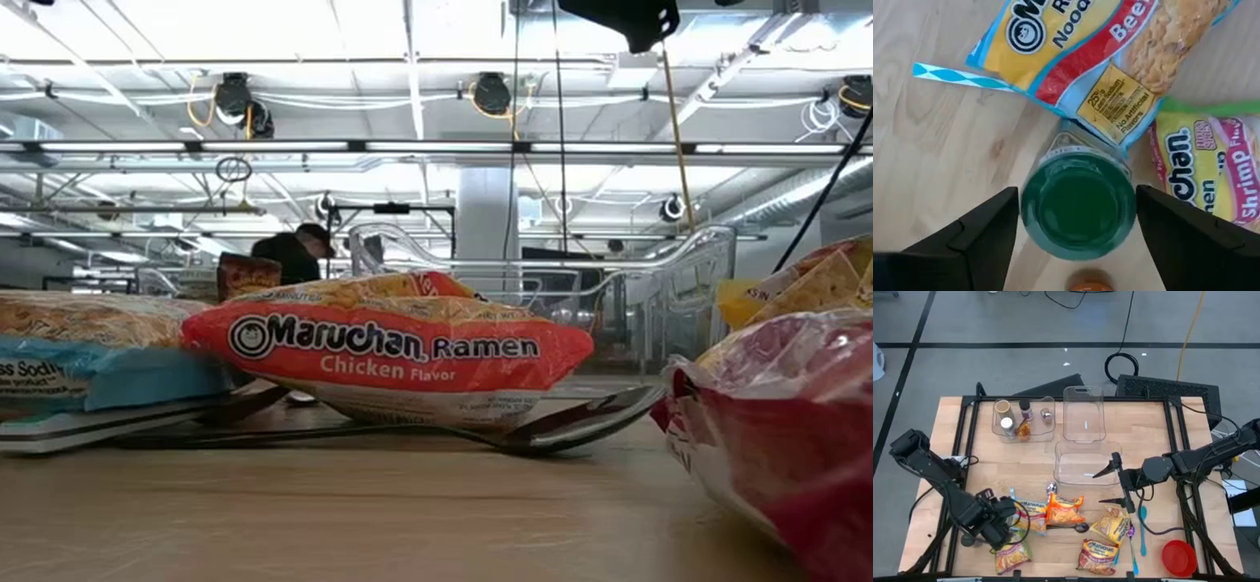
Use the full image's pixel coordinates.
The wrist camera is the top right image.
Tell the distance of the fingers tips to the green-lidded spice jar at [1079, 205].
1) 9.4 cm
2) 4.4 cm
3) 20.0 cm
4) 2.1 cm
4

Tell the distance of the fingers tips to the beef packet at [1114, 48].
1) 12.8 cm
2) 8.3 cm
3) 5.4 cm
2

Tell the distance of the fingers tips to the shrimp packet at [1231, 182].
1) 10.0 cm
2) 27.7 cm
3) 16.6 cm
1

